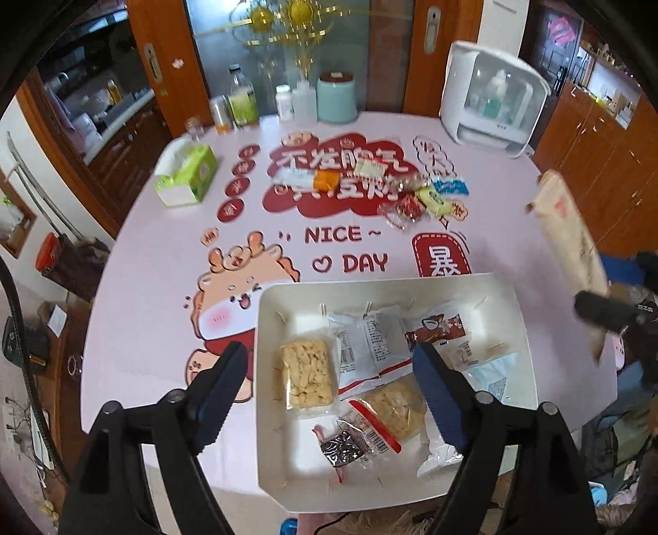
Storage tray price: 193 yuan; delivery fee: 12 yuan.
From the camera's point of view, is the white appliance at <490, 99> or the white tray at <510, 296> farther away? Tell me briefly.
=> The white appliance, by depth.
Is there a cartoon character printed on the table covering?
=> Yes, a cartoon character is printed on it.
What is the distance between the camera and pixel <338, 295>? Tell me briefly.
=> 30.0 centimetres or so.
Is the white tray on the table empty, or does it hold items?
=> It holds items.
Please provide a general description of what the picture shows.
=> Two dark robotic gripper arms reach over a table with a printed pink cover, on which packaged items lie in a white tray and loose beside it, with various household objects towards the back.
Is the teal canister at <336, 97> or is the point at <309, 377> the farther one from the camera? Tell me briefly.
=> The teal canister sits farther back.
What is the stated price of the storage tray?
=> 193 yuan
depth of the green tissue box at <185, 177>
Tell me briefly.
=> Roughly 41.5 centimetres from the viewpoint.
